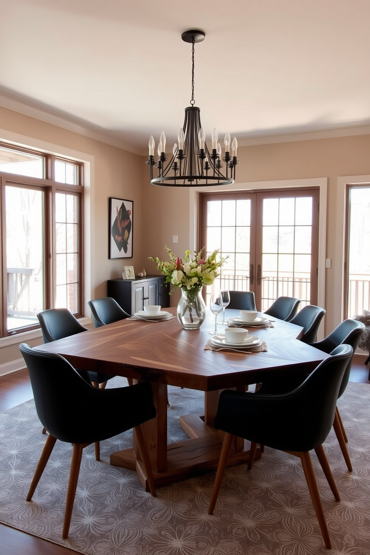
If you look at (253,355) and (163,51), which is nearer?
(253,355)

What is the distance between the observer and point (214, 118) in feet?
15.1

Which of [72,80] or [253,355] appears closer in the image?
[253,355]

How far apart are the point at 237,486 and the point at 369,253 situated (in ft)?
12.2

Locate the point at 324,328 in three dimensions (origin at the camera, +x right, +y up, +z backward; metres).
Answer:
(1.74, -0.63, -5.11)

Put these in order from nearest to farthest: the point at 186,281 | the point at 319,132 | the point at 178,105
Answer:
the point at 186,281
the point at 178,105
the point at 319,132

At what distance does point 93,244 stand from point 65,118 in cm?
149

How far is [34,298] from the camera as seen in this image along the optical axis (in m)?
4.53

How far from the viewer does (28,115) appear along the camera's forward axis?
13.4 feet

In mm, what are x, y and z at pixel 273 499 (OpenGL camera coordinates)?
(460, -1150, -2115)

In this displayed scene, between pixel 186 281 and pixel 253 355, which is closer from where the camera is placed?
pixel 253 355

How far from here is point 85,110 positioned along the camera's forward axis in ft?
14.1

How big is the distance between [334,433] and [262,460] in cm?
76

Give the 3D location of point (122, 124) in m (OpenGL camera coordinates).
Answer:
(-0.73, 1.80, -4.81)

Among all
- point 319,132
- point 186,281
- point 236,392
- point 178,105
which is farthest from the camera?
point 319,132

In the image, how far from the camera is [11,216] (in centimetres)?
418

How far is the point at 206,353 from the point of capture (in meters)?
2.21

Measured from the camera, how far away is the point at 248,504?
2068 mm

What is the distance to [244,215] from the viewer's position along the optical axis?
564 cm

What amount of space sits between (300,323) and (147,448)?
1.68 metres

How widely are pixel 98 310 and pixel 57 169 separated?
2.12 meters

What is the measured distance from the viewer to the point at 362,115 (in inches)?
174

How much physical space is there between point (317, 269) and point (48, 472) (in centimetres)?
394
